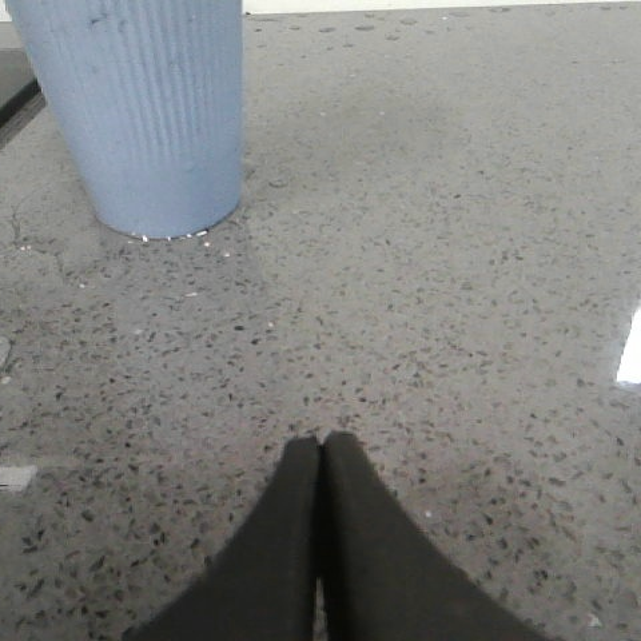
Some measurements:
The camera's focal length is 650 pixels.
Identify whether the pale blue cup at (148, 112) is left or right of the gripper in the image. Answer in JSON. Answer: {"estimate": "left"}
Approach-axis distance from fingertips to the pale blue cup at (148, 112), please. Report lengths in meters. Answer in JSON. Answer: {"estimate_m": 0.118}
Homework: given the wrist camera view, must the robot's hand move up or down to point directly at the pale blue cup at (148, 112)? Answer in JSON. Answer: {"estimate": "up"}
